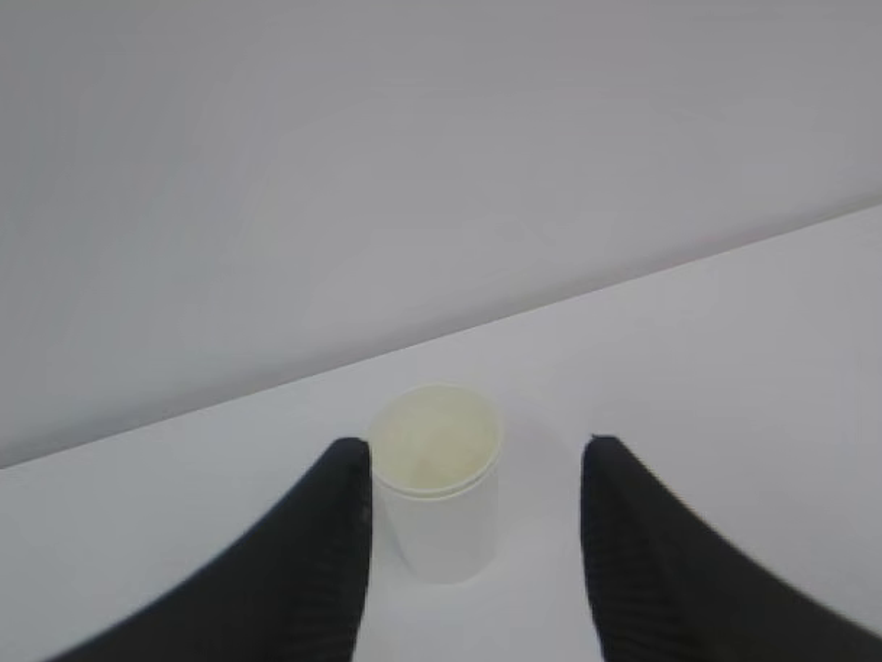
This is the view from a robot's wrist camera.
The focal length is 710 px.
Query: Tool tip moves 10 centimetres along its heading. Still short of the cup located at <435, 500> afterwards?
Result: yes
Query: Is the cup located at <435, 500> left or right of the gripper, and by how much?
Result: left 16 millimetres
